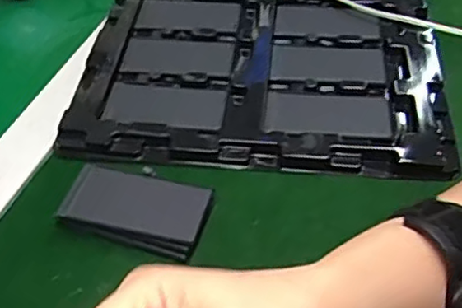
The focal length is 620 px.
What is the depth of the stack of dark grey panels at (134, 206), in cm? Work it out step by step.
Opposite edges: (69, 189), (203, 227)
Real size ≈ 8.7 cm
Size in pixels = √((203 − 69)² + (227 − 189)²) = 139 px
Distance = focal length × real size / size in pixels = 620 × 8.7 / 139 = 38.8 cm
